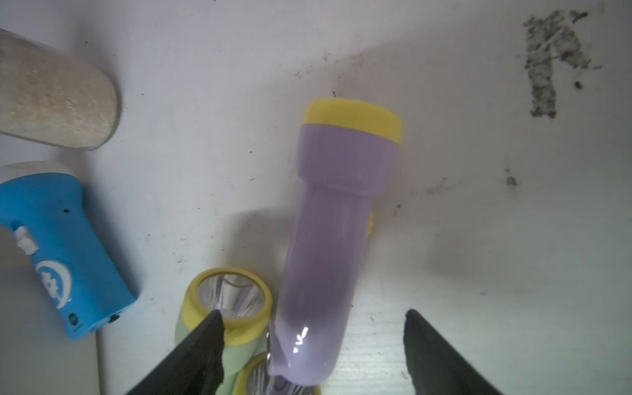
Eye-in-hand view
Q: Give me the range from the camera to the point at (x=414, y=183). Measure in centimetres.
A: approx. 11.9 centimetres
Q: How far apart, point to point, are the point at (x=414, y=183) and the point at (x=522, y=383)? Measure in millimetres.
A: approx. 103 millimetres
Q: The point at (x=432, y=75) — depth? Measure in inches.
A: approx. 4.6 inches
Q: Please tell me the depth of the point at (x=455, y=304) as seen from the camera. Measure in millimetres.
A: approx. 115 millimetres
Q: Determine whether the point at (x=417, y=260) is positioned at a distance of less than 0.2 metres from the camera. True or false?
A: true
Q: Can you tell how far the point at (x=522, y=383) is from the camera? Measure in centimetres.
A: approx. 10.7 centimetres
